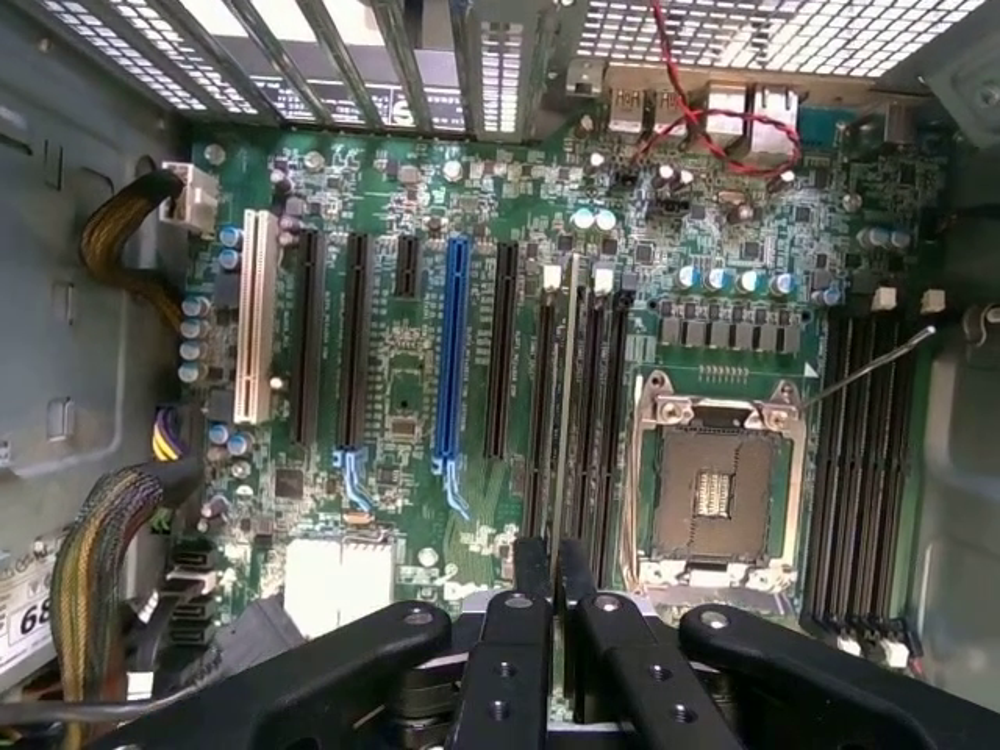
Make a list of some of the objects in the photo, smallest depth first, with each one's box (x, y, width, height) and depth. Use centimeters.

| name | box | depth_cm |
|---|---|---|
| multicolored cable bundle | [52, 467, 112, 283] | 17.9 |
| multicolored cable bundle | [80, 169, 104, 161] | 18.8 |
| multicolored cable bundle | [152, 408, 36, 53] | 22.4 |
| green motherboard | [178, 109, 767, 525] | 26.0 |

